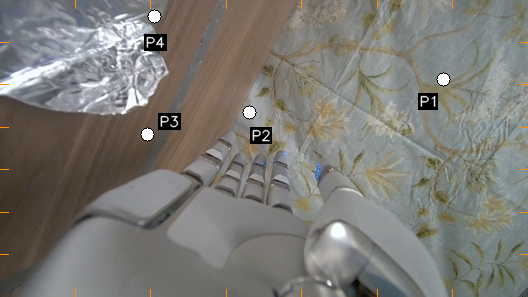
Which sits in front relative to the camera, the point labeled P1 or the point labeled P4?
The point labeled P4.
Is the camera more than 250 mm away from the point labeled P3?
Nope.
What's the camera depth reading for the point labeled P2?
Around 452 mm.
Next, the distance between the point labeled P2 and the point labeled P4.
Around 319 mm.
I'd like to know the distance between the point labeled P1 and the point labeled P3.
Around 534 mm.
